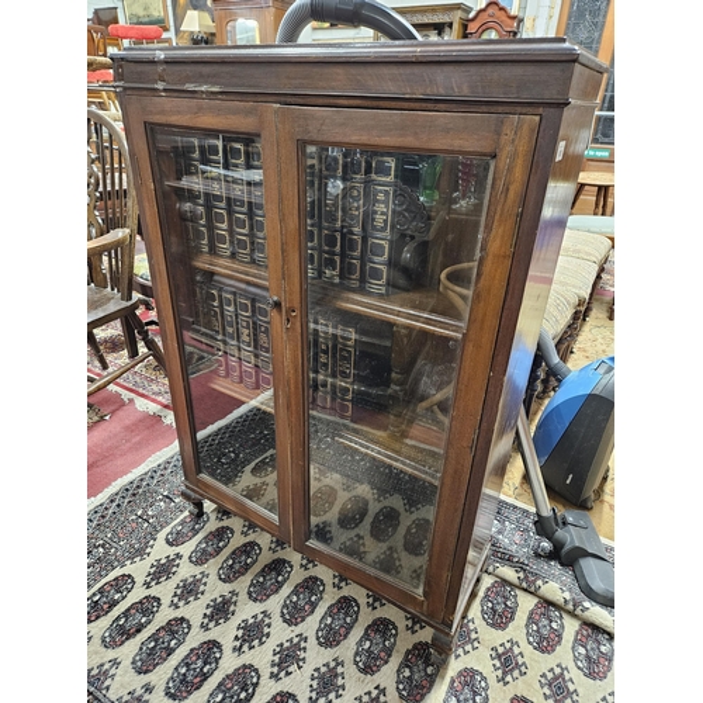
### Am I right that the leather bound book at (x=248, y=339) is wider than 0.06 metres? Write 1 for yes and 0 for no.
0

### Am I right that the mahogany glazed cabinet at (x=356, y=283) is wider than 0.4 metres? Write 1 for yes and 0 for no.
1

### Figure out the length of the leather bound book at (x=248, y=339). Give it in m. Digits only.
0.23

### How much distance lies between the mahogany glazed cabinet at (x=356, y=283) and the leather bound book at (x=248, y=339), point to point? Give it in m. Digits only.
0.36

